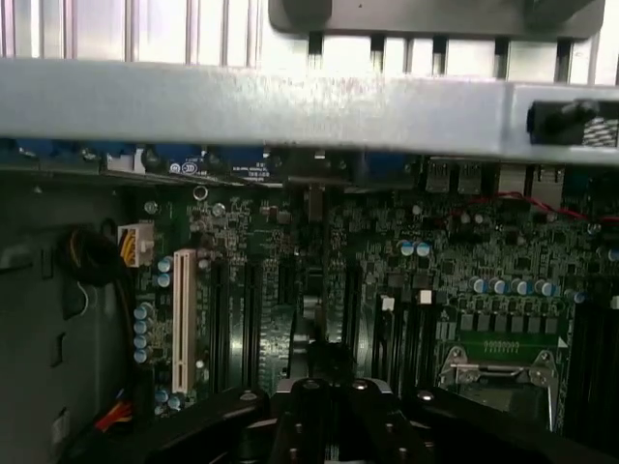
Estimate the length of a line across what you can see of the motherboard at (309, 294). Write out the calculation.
True size ≈ 27.2 cm
Opposite edges: (137, 289), (576, 304)
Apparent size = √((576 − 137)² + (304 − 289)²) = 439 px
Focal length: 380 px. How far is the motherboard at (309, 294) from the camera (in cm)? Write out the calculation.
Depth = focal length × true size / apparent size = 380 × 27.2 / 439 = 23.5 cm
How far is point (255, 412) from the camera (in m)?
0.095
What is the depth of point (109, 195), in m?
0.216
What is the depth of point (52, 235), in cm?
17.1
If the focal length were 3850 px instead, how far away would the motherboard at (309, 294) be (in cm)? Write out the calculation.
Depth = focal length × true size / apparent size = 3850 × 27.2 / 439 = 238.5 cm
